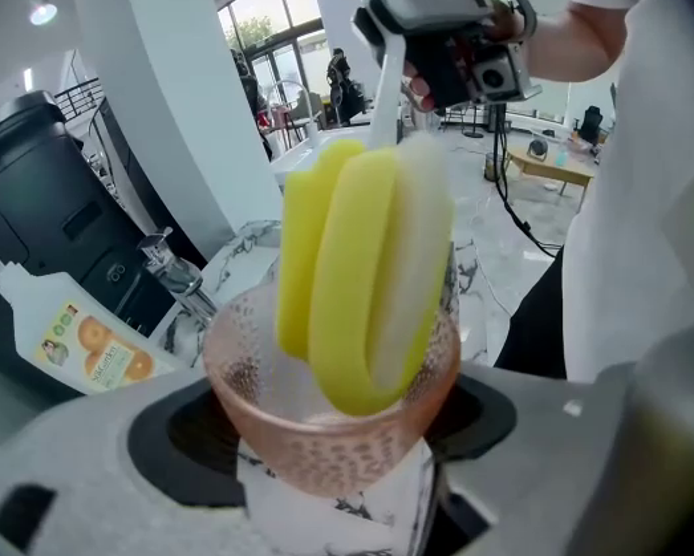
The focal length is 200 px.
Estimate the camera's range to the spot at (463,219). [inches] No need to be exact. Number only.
62

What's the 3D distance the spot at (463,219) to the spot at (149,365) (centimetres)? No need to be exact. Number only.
198

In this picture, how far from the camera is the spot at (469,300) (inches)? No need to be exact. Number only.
9

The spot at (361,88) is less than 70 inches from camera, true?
nope

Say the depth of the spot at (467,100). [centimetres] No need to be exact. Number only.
12

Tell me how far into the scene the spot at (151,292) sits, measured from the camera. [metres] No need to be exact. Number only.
0.42

